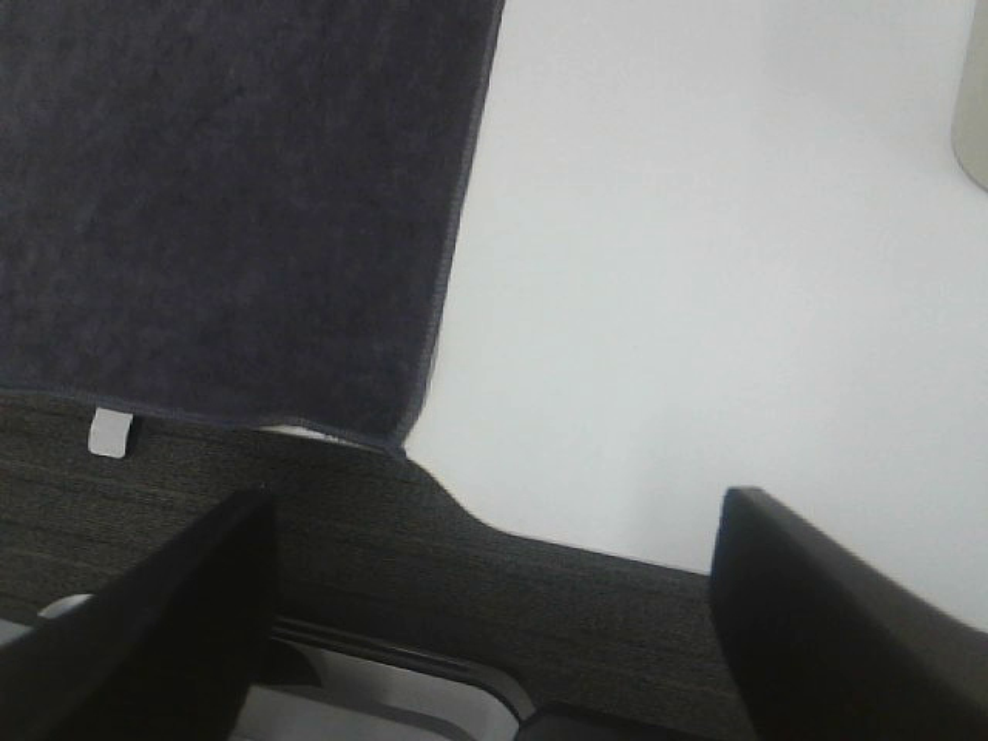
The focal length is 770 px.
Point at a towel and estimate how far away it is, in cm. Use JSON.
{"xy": [232, 186], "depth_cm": 39.0}
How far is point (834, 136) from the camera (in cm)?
35.8
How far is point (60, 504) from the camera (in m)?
1.13
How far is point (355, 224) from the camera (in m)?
0.38
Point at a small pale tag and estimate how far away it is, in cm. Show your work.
Position in the image: (108, 433)
Edges: (91, 429), (127, 437)
Size in pixels = √((127 − 91)² + (437 − 429)²) = 37 px
True size ≈ 5.6 cm
Distance = focal length × true size ÷ size in pixels = 770 × 5.6 ÷ 37 = 116.5 cm
